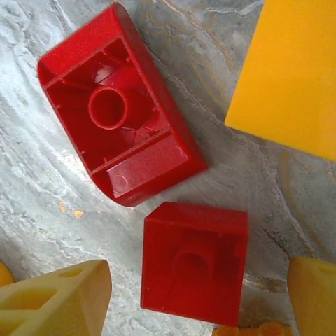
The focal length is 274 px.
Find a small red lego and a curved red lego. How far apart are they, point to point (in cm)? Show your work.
Small red lego: pixel (194, 262), depth ~ 8.7 cm
Curved red lego: pixel (120, 143), depth ~ 9.2 cm
Difference in the image plane ~ 4.6 cm
Depth difference = 9.2 - 8.7 = 0.5 cm
Total distance = sqrt(difference in the image plane**2 + depth difference**2) = sqrt(4.6**2 + 0.5**2) = 4.6 cm
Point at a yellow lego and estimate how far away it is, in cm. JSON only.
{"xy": [322, 70], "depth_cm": 6.2}
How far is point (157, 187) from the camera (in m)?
0.091
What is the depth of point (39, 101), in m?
0.111
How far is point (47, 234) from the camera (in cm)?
12.0
